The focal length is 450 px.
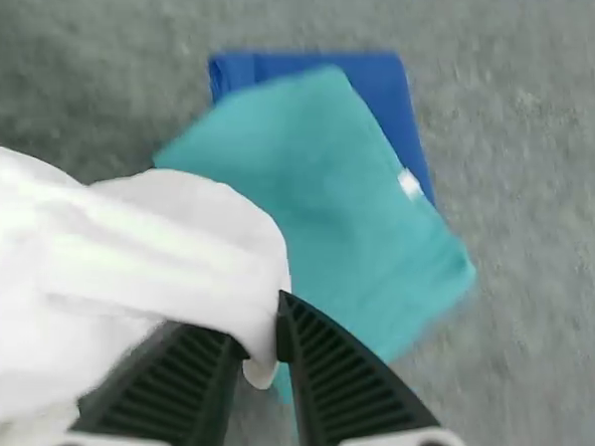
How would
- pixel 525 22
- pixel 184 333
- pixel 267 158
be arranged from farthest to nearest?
pixel 525 22 > pixel 267 158 > pixel 184 333

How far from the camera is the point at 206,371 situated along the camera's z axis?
0.099m

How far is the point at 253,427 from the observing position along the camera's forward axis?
0.273m

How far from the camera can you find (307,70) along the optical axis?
294mm

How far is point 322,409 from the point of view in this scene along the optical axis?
0.293 feet

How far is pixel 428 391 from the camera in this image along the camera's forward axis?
1.026 ft

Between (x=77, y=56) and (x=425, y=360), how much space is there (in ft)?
0.976

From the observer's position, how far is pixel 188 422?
0.084 meters

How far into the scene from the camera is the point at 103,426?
7.8 centimetres

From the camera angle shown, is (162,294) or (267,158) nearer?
(162,294)

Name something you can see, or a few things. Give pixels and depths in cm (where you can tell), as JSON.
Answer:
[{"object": "blue shirt", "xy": [382, 85], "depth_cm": 31.6}, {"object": "folded teal shirt", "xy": [342, 187], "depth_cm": 27.1}, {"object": "white shirt", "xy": [122, 258]}]

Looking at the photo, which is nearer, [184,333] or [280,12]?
[184,333]

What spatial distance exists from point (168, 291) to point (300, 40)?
0.253m

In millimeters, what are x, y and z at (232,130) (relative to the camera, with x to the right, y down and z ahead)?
(-37, -53, 258)

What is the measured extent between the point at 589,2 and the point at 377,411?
49.4 cm

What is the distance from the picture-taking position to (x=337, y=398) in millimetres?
92

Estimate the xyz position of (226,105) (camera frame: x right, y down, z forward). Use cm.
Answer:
(-4.0, -6.6, 25.8)

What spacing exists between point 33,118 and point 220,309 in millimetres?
208
